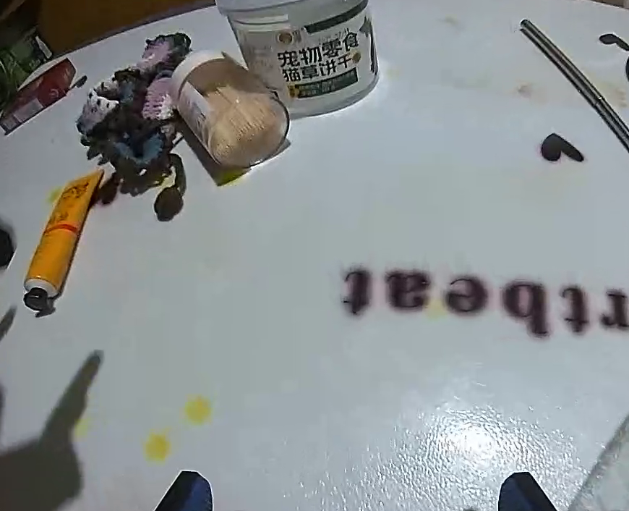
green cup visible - NO.
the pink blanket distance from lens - Not in frame.
the long metal rod camera range - 232 mm.
